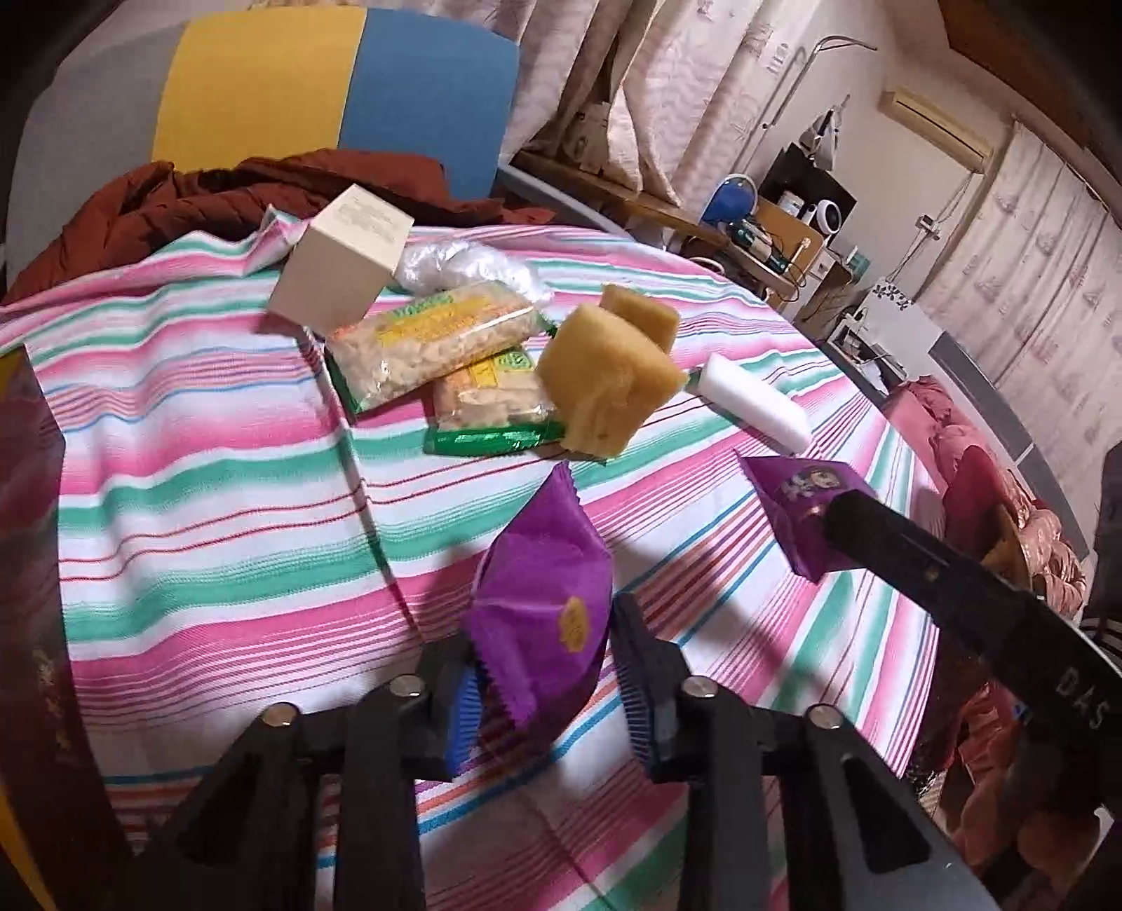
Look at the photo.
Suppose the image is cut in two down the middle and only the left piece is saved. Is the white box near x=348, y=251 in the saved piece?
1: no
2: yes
2: yes
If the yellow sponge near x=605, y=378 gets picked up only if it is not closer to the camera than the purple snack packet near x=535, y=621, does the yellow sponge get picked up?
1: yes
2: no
1: yes
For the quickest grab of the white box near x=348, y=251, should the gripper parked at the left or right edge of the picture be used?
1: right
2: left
2: left
